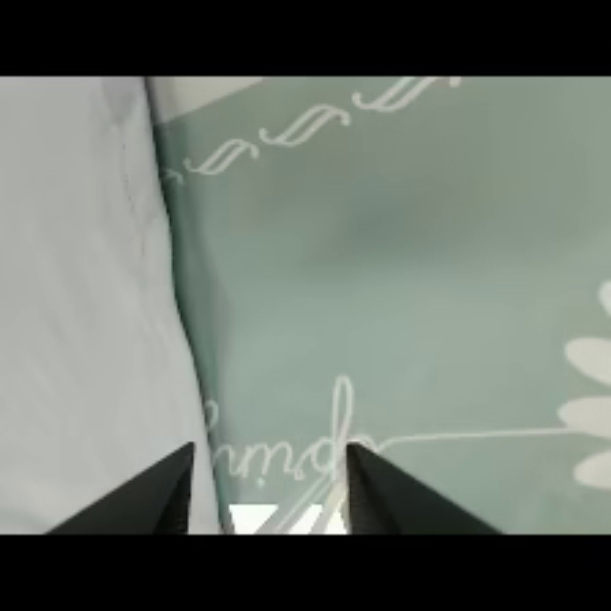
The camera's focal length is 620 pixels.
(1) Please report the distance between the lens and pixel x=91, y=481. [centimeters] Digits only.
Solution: 34.6
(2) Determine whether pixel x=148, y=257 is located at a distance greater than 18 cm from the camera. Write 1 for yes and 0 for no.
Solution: 1
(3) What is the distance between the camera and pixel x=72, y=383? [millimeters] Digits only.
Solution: 326
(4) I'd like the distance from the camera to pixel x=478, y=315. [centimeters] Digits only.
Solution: 20.7
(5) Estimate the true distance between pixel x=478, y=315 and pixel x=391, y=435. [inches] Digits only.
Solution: 2.4
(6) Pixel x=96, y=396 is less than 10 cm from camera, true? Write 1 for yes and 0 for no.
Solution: 0
